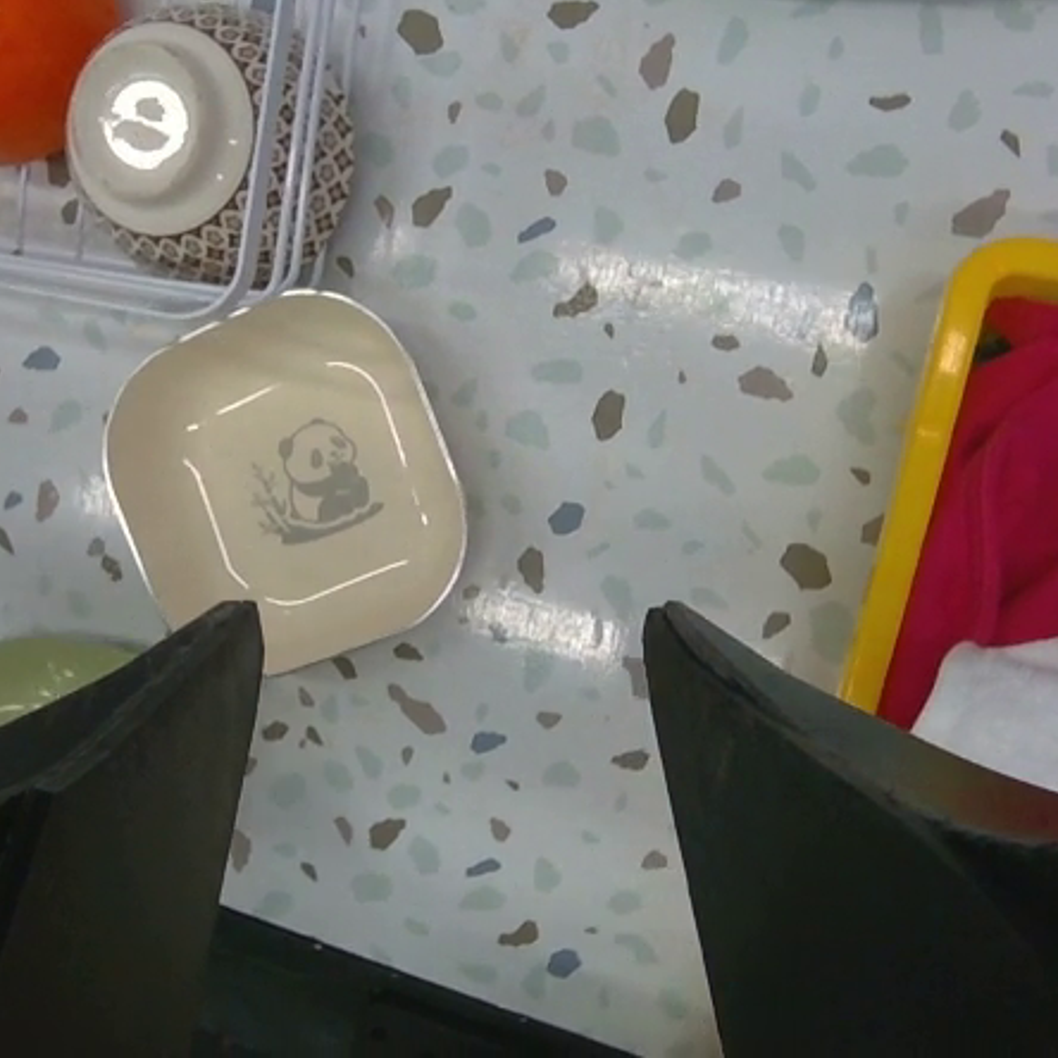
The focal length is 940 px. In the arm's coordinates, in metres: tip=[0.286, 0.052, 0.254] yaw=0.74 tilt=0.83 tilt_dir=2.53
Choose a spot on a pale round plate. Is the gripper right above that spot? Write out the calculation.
Pale round plate: at (277, 461)
Spot straight below the gripper: (594, 504)
Offset right in the image ≈ -0.140 m
Offset up in the image ≈ 0.018 m
Image right, in the arm's axes = (cos(yaw), sin(yaw)) = (cos(0.74), sin(0.74)) = (0.738, 0.674)
Image up, in the arm's axes = (-sin(yaw), cos(yaw)) = (-0.674, 0.738)
Move = offset right × image right + offset up × image up = -0.140 × (0.738, 0.674) + 0.018 × (-0.674, 0.738) = (-0.115, -0.081) m
Goal = tip + move = (0.286, 0.052) + (-0.115, -0.081) = (0.171, -0.029) m
Length of the move = √((-0.115)² + (-0.081)²) = 0.141 m
Lined up (within 0.02 m)? 0.141 ≥ 0.02, so no
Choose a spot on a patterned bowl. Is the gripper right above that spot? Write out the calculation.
Patterned bowl: at (165, 110)
Spot straight below the gripper: (594, 504)
Offset right in the image ≈ -0.140 m
Offset up in the image ≈ 0.142 m
Image right, in the arm's axes = (cos(yaw), sin(yaw)) = (cos(0.74), sin(0.74)) = (0.738, 0.674)
Image up, in the arm's axes = (-sin(yaw), cos(yaw)) = (-0.674, 0.738)
Move = offset right × image right + offset up × image up = -0.140 × (0.738, 0.674) + 0.142 × (-0.674, 0.738) = (-0.199, 0.010) m
Goal = tip + move = (0.286, 0.052) + (-0.199, 0.010) = (0.087, 0.062) m
Length of the move = √((-0.199)² + 0.010²) = 0.199 m
Lined up (within 0.02 m)? 0.199 ≥ 0.02, so no
